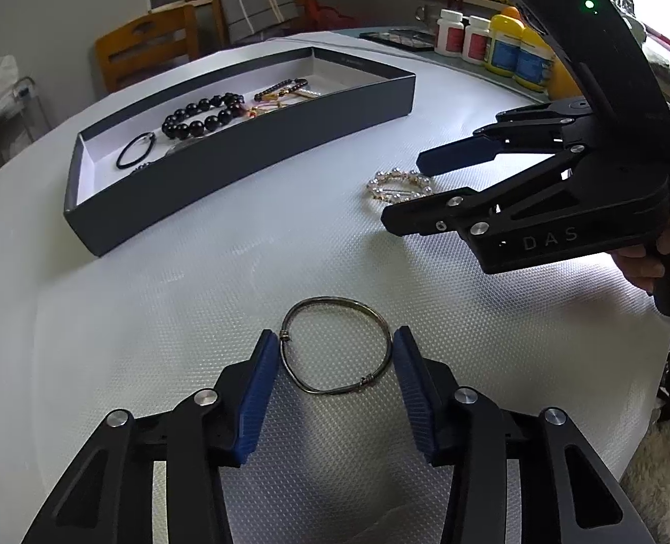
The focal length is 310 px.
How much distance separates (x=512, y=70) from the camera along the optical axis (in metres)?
0.378

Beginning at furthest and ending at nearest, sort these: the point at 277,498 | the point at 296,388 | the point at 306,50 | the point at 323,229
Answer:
1. the point at 306,50
2. the point at 323,229
3. the point at 296,388
4. the point at 277,498

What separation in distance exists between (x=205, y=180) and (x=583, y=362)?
9.57 inches

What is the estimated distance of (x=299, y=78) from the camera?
13.15 inches

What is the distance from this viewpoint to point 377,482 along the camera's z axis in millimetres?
94

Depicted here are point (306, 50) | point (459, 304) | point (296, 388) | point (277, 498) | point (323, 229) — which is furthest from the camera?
point (306, 50)

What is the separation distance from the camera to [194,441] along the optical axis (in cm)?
5.9

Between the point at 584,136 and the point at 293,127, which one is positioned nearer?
the point at 584,136

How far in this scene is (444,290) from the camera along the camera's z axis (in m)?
0.145

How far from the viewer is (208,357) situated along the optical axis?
0.413ft

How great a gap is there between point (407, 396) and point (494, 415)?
0.033 metres

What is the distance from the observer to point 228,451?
0.202ft

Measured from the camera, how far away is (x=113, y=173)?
0.724ft

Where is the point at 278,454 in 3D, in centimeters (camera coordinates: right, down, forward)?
(-2.1, 6.9, 10.2)

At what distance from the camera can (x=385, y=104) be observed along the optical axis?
0.236 m

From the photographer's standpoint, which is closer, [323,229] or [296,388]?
[296,388]

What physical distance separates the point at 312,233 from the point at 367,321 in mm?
60

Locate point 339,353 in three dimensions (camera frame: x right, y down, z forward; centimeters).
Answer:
(0.2, 3.4, 12.7)

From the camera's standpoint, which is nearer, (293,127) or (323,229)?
(323,229)

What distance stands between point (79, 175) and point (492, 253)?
282 mm

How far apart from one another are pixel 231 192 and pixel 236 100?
0.142 metres

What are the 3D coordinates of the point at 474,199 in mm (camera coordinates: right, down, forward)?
(56, -29, 115)

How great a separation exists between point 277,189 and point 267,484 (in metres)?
0.166
